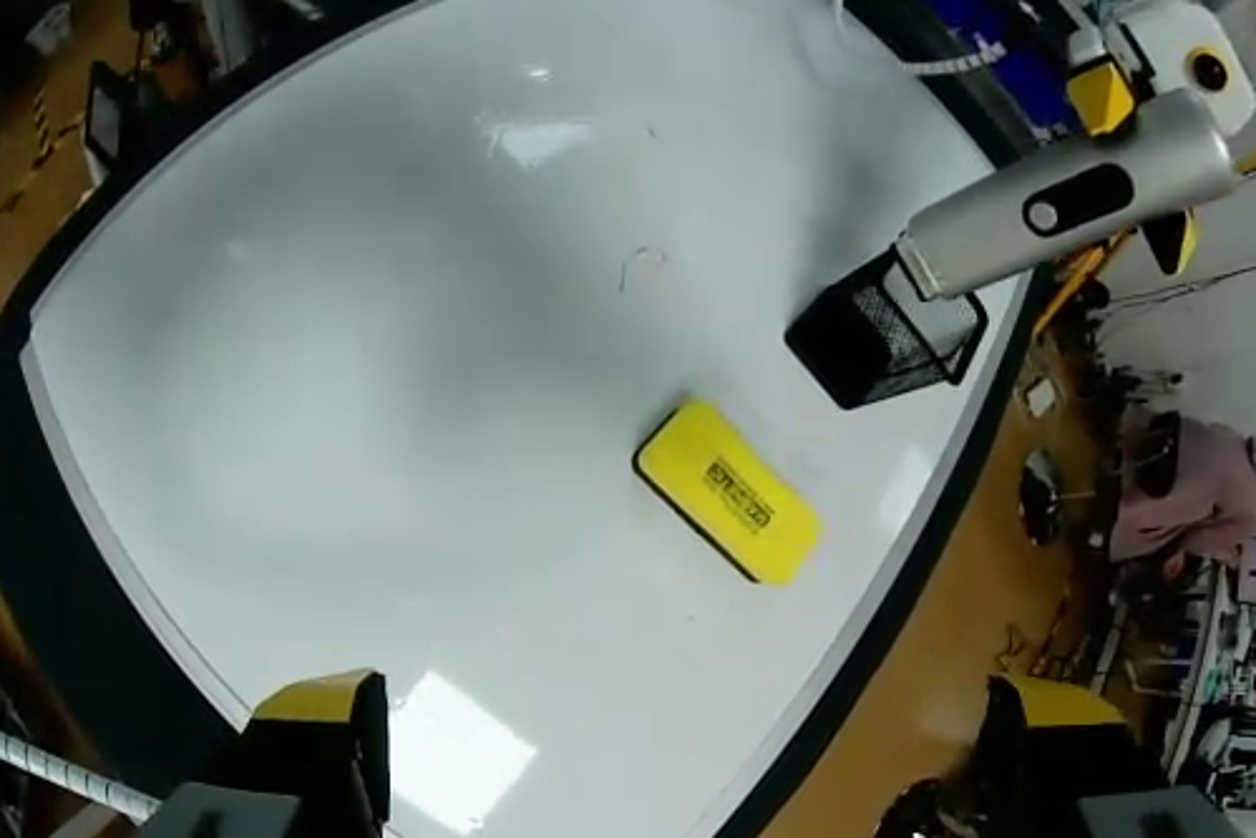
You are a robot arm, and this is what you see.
Do you know how wide the yellow eraser seen at 706,469 is? Reply in plain English.
Answer: That'd be about 5.1 cm.
